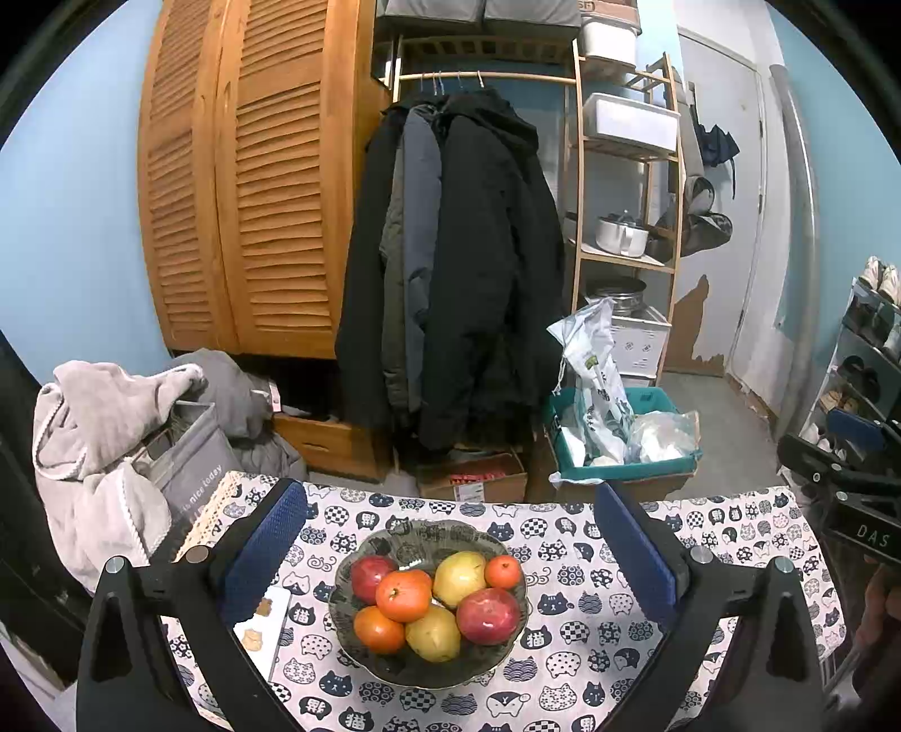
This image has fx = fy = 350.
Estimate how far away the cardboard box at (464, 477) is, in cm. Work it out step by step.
Real span ≈ 30.2 cm
Edges: (416, 477), (526, 477)
Span in the image = 526 - 416 = 110 px
Distance from the camera = focal length × real span / span in the image = 350 × 30.2 / 110 = 96.1 cm
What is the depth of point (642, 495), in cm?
66.5
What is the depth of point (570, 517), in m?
0.487
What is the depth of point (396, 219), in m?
0.598
